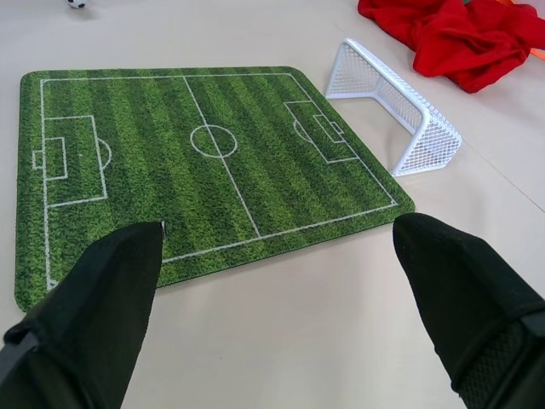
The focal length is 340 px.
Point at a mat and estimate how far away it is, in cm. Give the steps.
Position in the image: (203, 162)
Opposite edges: (17, 193), (355, 134)
Apparent size = √((355 − 17)² + (193 − 134)²) = 343 px
Actual size ≈ 24.0 cm
Distance = focal length × actual size / apparent size = 340 × 24.0 / 343 = 23.8 cm
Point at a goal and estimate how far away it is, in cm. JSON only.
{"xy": [397, 102], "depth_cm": 32.4}
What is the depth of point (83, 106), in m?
0.238
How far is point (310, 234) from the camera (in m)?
0.202
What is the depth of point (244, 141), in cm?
24.9
